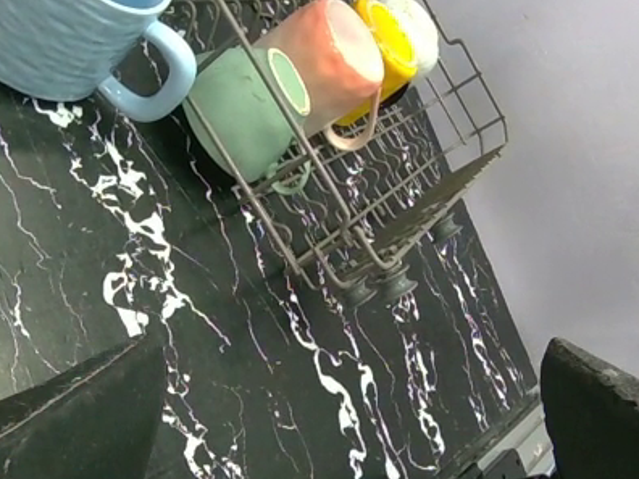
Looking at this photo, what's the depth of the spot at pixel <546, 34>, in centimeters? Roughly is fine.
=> roughly 76cm
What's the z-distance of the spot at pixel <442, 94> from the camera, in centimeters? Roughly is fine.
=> roughly 84cm
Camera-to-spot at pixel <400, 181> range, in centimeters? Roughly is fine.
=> roughly 67cm
